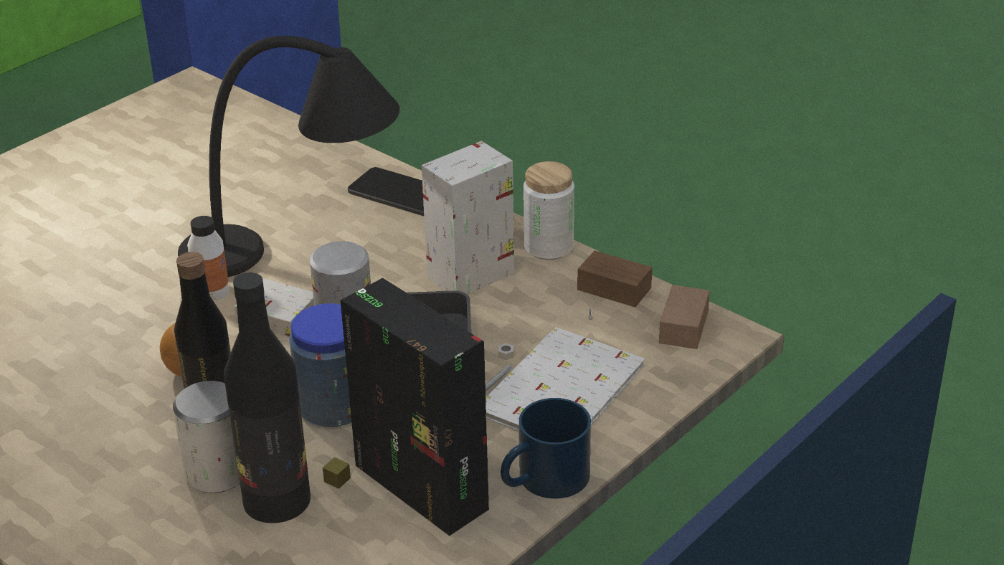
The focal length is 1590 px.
Of the bottle near (x=264, y=413) and the jar near (x=548, y=210), the camera is closer to the bottle.
Of the book near (x=564, y=377) and the spot at (x=904, y=198), the shallower in depth is the book near (x=564, y=377).
The depth of the can near (x=206, y=437) is 1.75m.
